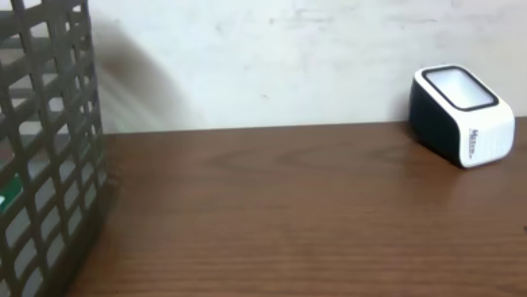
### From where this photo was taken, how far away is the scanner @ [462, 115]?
~49.2 cm

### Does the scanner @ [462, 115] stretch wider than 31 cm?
no

